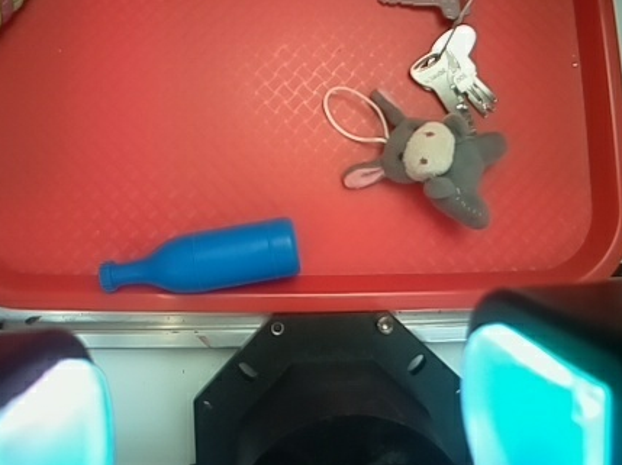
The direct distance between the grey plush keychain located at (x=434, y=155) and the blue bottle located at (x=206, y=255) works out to 13.3 centimetres.
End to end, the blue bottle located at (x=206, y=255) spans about 11.0 centimetres.
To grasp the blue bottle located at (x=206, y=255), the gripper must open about 3.2 centimetres.
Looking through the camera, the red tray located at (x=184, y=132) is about 28.1 centimetres away.
